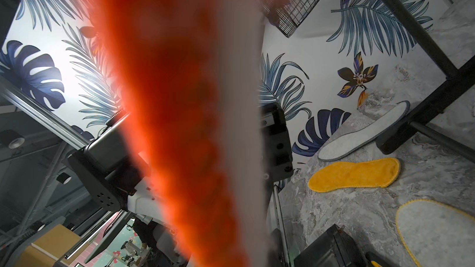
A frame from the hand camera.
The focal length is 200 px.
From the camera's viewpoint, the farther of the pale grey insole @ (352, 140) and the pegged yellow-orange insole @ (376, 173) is the pale grey insole.
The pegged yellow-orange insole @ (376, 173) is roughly 2 inches across.
